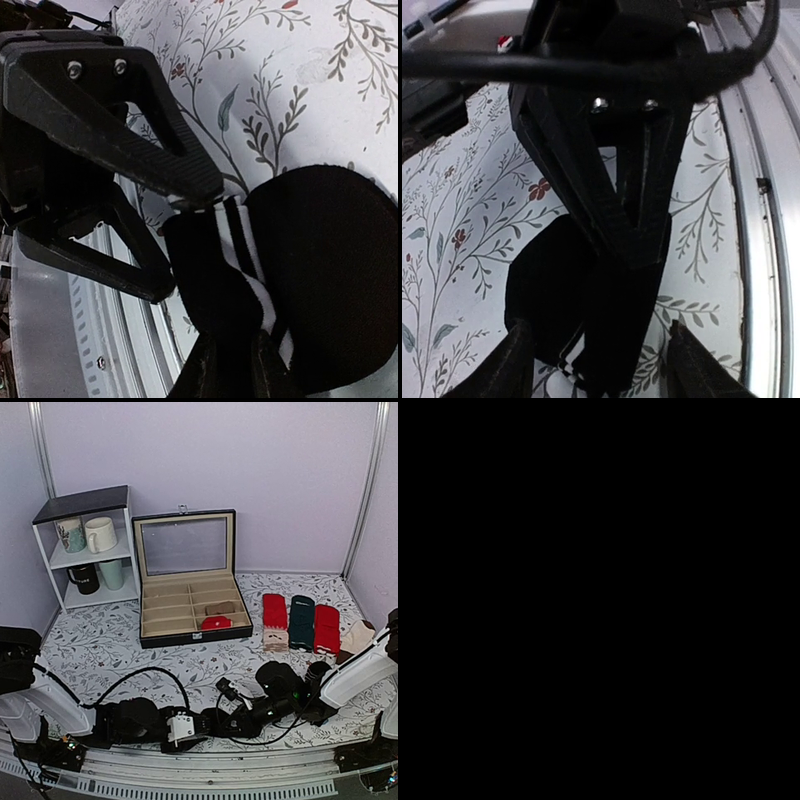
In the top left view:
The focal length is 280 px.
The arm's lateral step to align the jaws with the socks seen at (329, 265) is 0.03 m to the right.
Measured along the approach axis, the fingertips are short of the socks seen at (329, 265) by 0.01 m.
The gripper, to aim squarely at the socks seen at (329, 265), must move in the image up.
